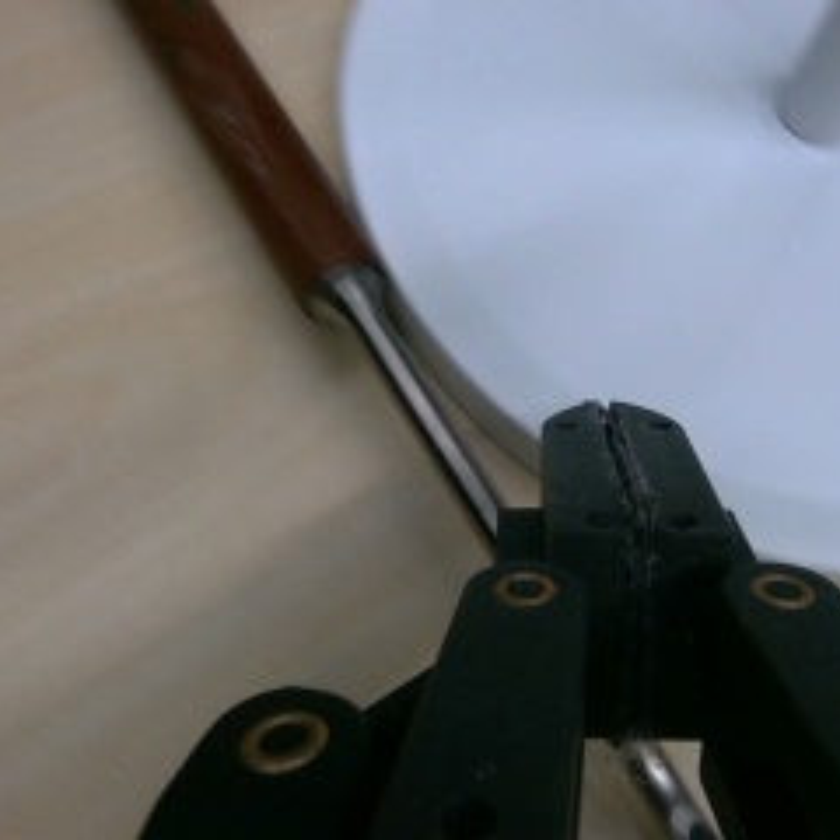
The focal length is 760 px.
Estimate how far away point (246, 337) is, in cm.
14.0
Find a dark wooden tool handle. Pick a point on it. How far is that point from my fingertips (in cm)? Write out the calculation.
Where the fingertips would meet: at (608, 463), depth ≈ 11.2 cm
Dark wooden tool handle: at (288, 194), depth ≈ 14.0 cm
Ahead = object depth - fingertip depth = 14.0 - 11.2 = 2.8 cm
Right of the fingertips ≈ -5.6 cm
Down from the fingertips ≈ -4.8 cm
Distance = √(ahead² + right² + down²) = √(2.8² + (-5.6)² + (-4.8)²) = 7.9 cm
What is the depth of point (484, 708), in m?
0.06
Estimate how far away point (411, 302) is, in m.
0.14
